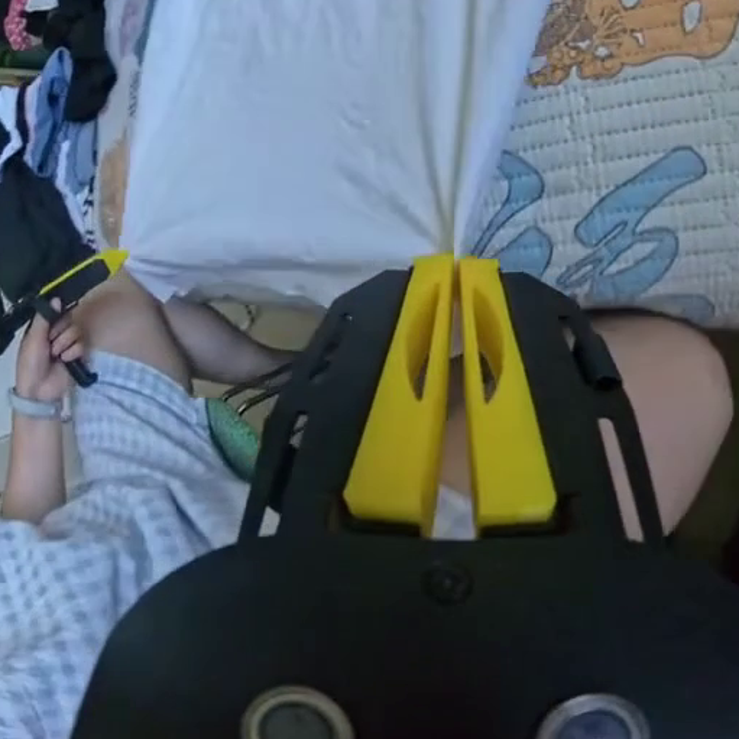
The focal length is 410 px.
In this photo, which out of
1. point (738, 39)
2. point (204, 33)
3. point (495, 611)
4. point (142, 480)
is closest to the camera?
point (495, 611)

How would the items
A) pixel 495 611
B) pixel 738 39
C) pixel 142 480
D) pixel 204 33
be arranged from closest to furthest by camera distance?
pixel 495 611 < pixel 738 39 < pixel 204 33 < pixel 142 480

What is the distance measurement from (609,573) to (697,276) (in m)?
0.198

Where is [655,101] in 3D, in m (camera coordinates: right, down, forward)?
(0.140, -0.129, 0.137)

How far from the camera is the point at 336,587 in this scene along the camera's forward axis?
0.178 ft

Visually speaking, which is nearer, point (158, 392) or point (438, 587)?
point (438, 587)

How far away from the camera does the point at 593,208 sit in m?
0.180

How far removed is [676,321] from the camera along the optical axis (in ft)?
0.638

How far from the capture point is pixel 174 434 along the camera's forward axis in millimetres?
508

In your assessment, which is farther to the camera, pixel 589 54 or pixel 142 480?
pixel 142 480

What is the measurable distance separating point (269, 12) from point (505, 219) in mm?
282

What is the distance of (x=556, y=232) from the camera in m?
0.199

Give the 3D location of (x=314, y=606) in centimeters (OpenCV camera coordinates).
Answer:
(-0.9, 3.3, 5.3)

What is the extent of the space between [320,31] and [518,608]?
1.119 ft

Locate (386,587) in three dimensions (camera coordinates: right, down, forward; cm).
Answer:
(0.1, 3.0, 5.3)

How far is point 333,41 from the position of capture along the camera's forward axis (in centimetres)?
23.3

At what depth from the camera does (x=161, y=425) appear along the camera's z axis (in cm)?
50.8

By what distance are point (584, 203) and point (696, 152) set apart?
67mm

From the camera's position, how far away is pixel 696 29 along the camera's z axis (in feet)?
0.355

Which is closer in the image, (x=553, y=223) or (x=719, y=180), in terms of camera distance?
(x=719, y=180)

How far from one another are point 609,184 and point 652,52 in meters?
0.078

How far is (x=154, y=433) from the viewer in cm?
49.2
